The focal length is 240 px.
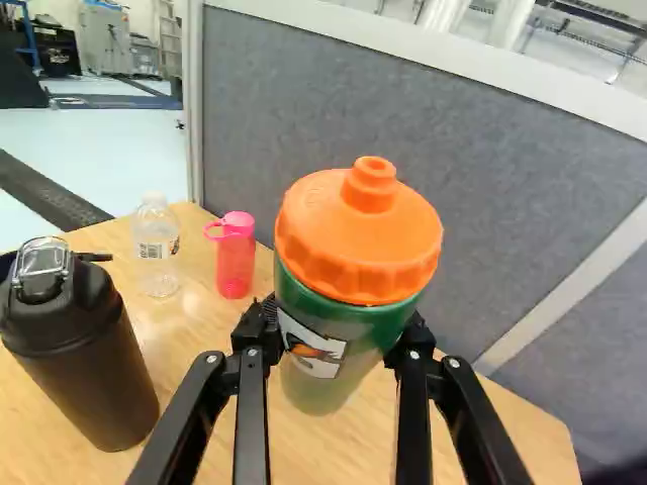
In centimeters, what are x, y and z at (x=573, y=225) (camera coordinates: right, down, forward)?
(36.7, -4.0, 35.9)

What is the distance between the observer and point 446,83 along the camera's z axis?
0.36m

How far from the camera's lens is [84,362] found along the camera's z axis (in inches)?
7.02

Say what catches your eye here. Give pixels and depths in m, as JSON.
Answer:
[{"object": "green bottle", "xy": [354, 288], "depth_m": 0.075}, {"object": "black flask", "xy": [82, 354], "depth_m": 0.174}]

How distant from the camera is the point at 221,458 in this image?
295 millimetres

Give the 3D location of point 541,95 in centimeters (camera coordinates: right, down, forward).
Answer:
(27.9, -20.9, 31.4)

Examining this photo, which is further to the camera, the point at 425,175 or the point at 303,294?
the point at 425,175

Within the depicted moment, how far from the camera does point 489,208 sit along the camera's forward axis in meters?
0.40

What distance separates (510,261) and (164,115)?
4508mm

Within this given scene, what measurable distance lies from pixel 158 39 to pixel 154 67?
0.49 m

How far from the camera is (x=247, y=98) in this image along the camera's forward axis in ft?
1.70

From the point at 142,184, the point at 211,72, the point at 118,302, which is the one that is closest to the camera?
the point at 118,302

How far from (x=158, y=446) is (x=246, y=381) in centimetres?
3.6

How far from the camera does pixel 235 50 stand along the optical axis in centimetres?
48.3

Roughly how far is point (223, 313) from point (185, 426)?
0.40 meters

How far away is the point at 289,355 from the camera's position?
126 mm

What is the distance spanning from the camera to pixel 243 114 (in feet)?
1.77

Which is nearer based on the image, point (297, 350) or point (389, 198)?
point (389, 198)
